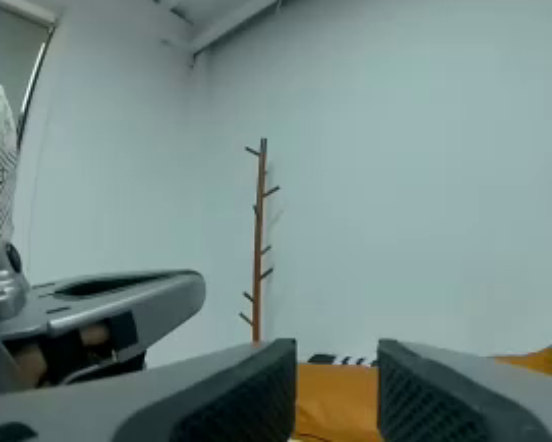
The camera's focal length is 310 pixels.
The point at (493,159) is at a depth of 93 centimeters.
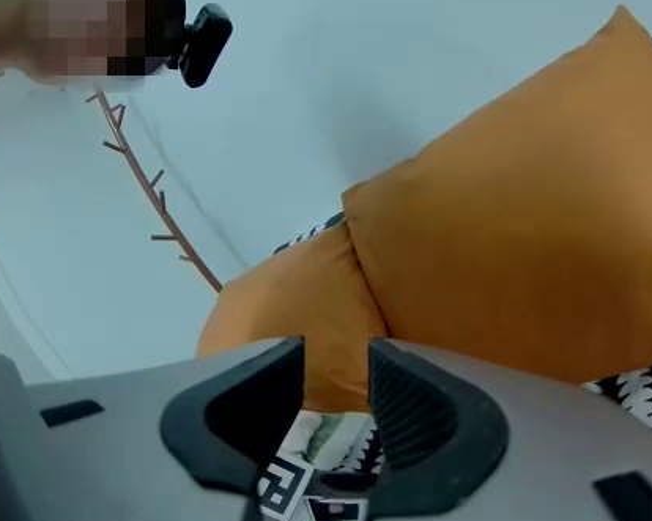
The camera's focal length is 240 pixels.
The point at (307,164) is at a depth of 55 centimeters.
